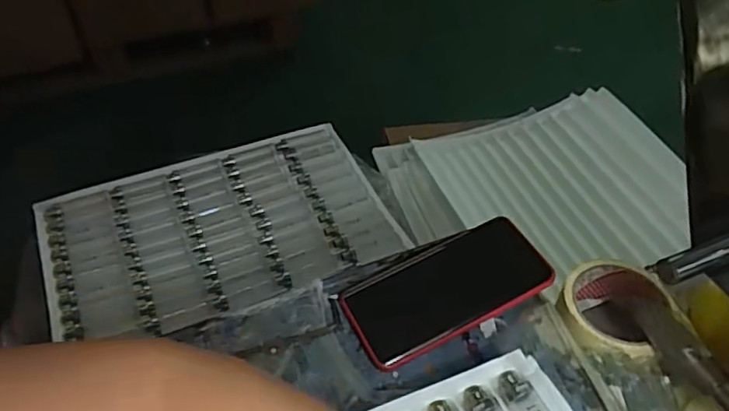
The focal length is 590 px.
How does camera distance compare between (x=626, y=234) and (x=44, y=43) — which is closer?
(x=626, y=234)

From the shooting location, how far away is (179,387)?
0.888 feet

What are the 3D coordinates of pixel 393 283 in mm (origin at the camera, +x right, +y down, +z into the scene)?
(24, 65, 492)

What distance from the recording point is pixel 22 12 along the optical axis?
58.98 inches

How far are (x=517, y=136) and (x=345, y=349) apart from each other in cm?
67.4

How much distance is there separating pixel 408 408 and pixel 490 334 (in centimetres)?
10.3

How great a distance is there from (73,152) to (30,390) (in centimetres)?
181.0

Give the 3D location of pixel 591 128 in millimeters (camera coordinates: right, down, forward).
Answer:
(404, -136, 1047)

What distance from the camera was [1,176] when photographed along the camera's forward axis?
5.470 feet

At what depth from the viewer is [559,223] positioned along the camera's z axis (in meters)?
1.054

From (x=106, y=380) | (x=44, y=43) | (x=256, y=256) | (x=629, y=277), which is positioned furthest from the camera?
(x=44, y=43)

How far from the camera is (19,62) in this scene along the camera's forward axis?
5.153ft

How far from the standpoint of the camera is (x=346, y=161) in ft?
3.146

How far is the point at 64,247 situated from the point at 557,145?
797 mm

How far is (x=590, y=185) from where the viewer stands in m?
1.020

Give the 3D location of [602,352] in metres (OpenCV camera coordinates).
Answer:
(0.190, 0.117, 0.470)

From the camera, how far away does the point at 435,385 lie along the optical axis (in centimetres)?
40.1

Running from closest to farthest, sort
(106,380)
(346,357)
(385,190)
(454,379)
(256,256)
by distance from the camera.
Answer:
(106,380), (454,379), (346,357), (256,256), (385,190)

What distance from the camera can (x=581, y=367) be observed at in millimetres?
439

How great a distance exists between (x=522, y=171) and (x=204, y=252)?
570mm

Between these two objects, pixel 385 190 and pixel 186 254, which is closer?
pixel 186 254

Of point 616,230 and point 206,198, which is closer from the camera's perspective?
point 206,198

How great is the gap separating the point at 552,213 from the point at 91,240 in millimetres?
756
